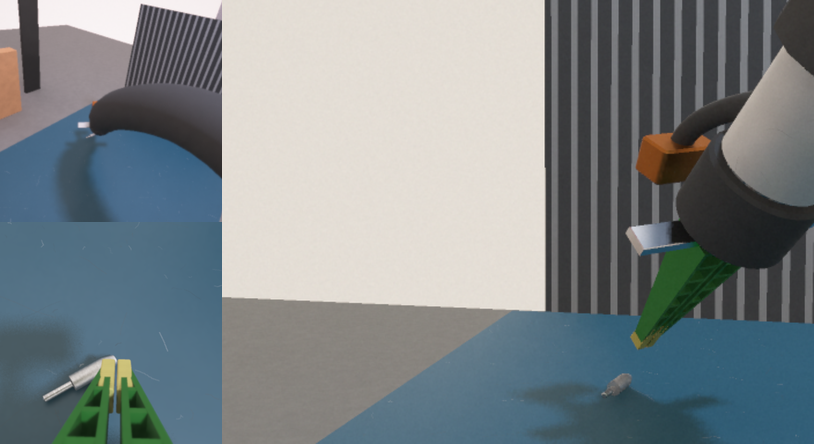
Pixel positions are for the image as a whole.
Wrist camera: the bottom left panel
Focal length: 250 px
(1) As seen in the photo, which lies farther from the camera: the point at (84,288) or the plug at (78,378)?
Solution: That's the point at (84,288).
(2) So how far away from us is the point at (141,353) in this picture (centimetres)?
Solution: Looks like 16.1 centimetres.
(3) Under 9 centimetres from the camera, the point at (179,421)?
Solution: no
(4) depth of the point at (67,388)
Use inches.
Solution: 5.6 inches, roughly.
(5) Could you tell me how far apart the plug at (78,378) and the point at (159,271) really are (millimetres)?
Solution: Around 110 millimetres, point to point.
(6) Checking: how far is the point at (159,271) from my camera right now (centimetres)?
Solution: The point at (159,271) sits about 19.6 centimetres away.
